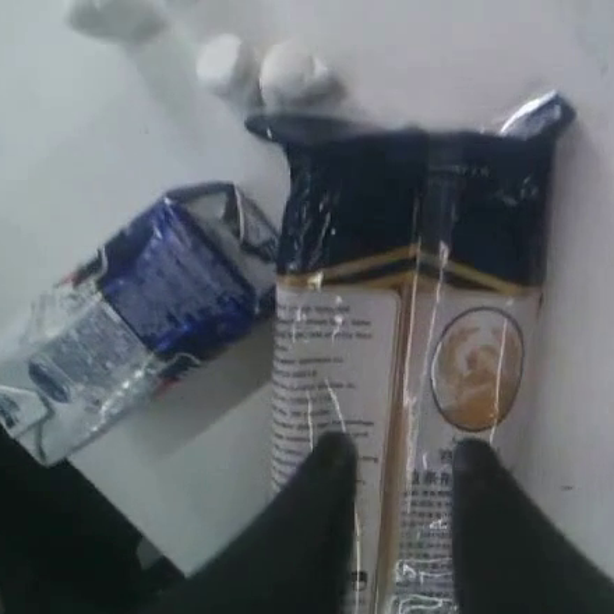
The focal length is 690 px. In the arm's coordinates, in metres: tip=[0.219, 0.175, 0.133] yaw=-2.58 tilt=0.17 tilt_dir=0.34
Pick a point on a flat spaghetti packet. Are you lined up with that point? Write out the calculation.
Flat spaghetti packet: pixel (409, 337)
Spot straight below the gripper: (450, 317)
Gap right in the image ≈ -0.011 m
Gap up in the image ≈ -0.007 m
Image right, in the arm's axes = (cos(yaw), sin(yaw)) = (cos(-2.58), sin(-2.58)) = (-0.846, -0.533)
Image up, in the arm's axes = (-sin(yaw), cos(yaw)) = (0.533, -0.846)
Move = gap right × image right + gap up × image up = -0.011 × (-0.846, -0.533) + (-0.007) × (0.533, -0.846) = (0.006, 0.012) m
New position = tip + move = (0.219, 0.175) + (0.006, 0.012) = (0.225, 0.187) m
Length of the move = √(0.006² + 0.012²) = 0.013 m
Lined up (within 0.02 m)? 0.013 < 0.02, so yes
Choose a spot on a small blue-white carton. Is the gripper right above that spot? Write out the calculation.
Small blue-white carton: pixel (136, 316)
Spot straight below the gripper: (450, 317)
Gap right in the image ≈ -0.089 m
Gap up in the image ≈ 0.000 m
Image right, in the arm's axes = (cos(yaw), sin(yaw)) = (cos(-2.58), sin(-2.58)) = (-0.846, -0.533)
Image up, in the arm's axes = (-sin(yaw), cos(yaw)) = (0.533, -0.846)
Move = gap right × image right + gap up × image up = -0.089 × (-0.846, -0.533) + 0.000 × (0.533, -0.846) = (0.075, 0.047) m
New position = tip + move = (0.219, 0.175) + (0.075, 0.047) = (0.294, 0.222) m
Length of the move = √(0.075² + 0.047²) = 0.089 m
Lined up (within 0.02 m)? 0.089 ≥ 0.02, so no
